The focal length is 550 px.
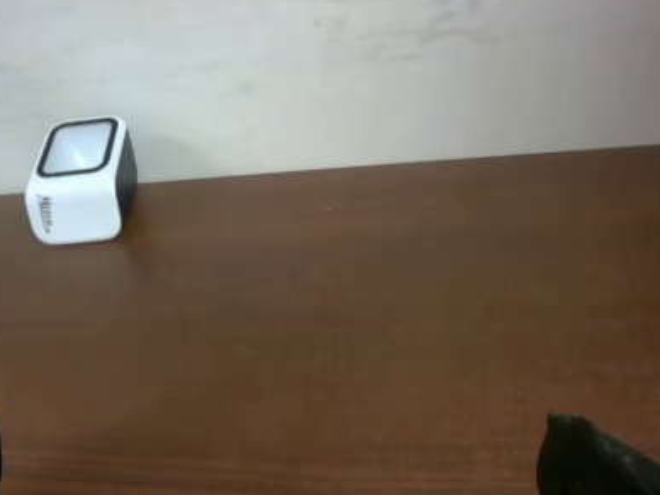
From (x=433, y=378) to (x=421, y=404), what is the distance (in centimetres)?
2.2

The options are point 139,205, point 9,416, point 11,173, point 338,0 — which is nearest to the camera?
point 9,416

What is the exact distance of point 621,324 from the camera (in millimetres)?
375

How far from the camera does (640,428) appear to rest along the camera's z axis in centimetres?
30.5

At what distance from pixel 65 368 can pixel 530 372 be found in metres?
0.298

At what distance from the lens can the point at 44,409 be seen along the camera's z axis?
1.070 feet

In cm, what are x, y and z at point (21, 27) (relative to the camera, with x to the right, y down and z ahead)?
(-32.4, -23.2, 53.5)

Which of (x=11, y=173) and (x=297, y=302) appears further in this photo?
(x=11, y=173)

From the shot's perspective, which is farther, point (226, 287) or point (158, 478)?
point (226, 287)

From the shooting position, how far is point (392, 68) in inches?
22.37

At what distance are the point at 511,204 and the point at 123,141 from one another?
14.88 inches

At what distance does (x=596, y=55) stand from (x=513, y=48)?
3.13 inches

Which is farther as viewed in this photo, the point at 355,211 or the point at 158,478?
the point at 355,211

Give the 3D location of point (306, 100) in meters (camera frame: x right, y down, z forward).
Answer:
(-0.026, -0.155, 0.584)

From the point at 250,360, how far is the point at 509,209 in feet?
0.927

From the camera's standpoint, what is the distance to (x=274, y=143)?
0.607 metres

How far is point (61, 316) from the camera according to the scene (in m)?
0.411

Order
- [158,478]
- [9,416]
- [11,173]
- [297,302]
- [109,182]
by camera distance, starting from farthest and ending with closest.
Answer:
[11,173], [109,182], [297,302], [9,416], [158,478]

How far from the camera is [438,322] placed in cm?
38.4

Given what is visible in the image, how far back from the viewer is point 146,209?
1.854 ft

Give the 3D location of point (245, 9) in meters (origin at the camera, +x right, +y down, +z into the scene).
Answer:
(-0.084, -0.236, 0.535)

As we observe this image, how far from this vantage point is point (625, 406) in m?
0.318

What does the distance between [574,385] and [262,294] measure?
21.4 cm
